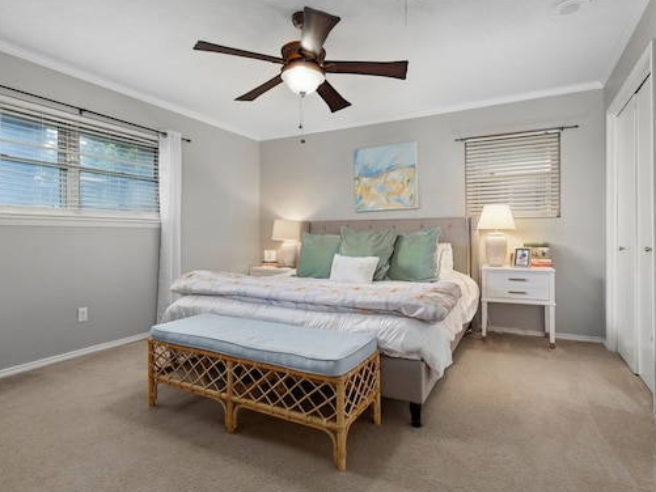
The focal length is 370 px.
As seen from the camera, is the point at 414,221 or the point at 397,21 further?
the point at 414,221

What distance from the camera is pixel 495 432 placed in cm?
183

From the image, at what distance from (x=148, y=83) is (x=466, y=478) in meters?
3.83

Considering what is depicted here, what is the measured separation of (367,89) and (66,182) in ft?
9.03

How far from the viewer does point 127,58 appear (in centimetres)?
299

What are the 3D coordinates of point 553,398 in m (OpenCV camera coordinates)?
(1.41, 0.95, 2.19)

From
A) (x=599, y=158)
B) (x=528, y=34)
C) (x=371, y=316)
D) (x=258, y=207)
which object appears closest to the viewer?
(x=371, y=316)

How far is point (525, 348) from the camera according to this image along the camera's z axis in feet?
10.4

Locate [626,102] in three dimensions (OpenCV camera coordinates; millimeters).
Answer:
(2291, -1096, 2711)

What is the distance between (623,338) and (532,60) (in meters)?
2.36

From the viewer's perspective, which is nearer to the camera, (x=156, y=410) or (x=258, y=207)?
(x=156, y=410)

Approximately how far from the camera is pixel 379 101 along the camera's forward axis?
3.78 meters

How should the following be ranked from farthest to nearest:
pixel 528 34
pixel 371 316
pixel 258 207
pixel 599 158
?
pixel 258 207, pixel 599 158, pixel 528 34, pixel 371 316

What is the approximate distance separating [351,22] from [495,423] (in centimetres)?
258

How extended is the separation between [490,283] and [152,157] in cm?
358

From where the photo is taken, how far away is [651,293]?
86.5 inches

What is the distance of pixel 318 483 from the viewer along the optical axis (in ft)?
4.91

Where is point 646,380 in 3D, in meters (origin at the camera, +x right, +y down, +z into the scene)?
(2.12, 0.90, 2.31)

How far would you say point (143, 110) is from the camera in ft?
12.3

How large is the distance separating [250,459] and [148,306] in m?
2.59

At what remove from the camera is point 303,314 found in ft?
7.53

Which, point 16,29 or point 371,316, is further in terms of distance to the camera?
point 16,29

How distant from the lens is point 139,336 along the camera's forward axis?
146 inches
